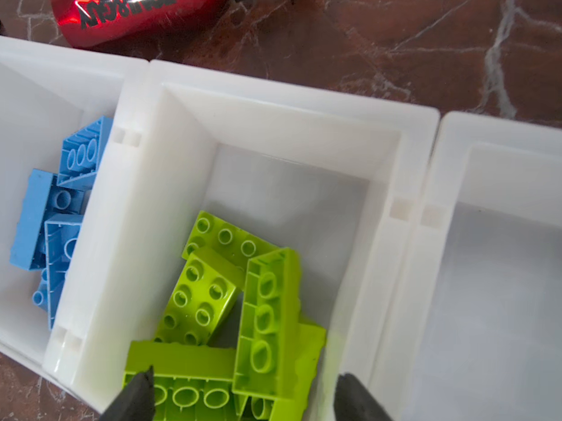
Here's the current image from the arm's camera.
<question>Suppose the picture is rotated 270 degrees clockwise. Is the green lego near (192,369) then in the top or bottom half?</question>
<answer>bottom</answer>
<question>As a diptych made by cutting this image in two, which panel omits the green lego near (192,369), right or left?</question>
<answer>right</answer>
